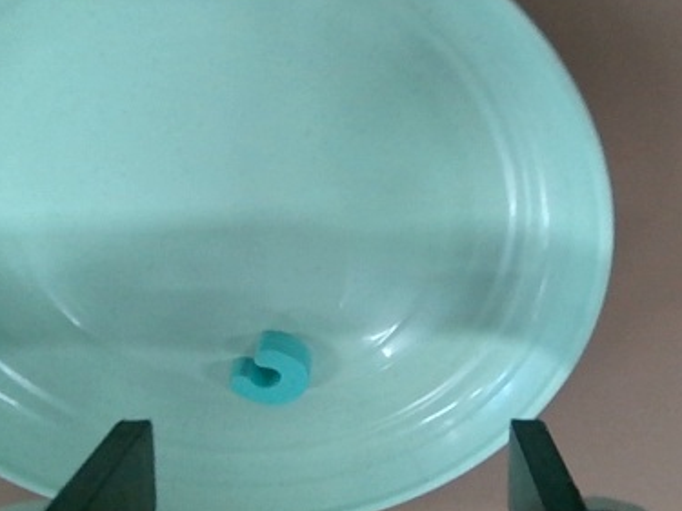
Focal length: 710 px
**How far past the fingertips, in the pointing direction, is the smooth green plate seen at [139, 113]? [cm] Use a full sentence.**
Along the tool axis, the smooth green plate sits beyond the tool tip by 1.7 cm.

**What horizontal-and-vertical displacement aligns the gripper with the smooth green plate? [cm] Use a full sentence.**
To face the smooth green plate head-on, the hand should translate 4.9 cm left and 7.7 cm up.

